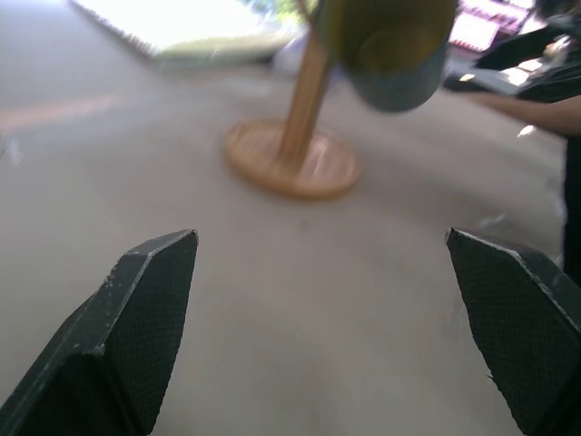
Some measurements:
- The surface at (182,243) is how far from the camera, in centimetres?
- Estimated at 8.8 centimetres.
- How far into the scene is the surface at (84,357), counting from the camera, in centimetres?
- I'd say 5.4 centimetres.
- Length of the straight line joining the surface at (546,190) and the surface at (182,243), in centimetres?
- About 46.3 centimetres, straight-line.
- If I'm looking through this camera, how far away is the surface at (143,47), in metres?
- That's 0.429 metres.
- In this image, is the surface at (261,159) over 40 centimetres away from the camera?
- no
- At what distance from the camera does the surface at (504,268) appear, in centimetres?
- Somewhere near 7.5 centimetres.
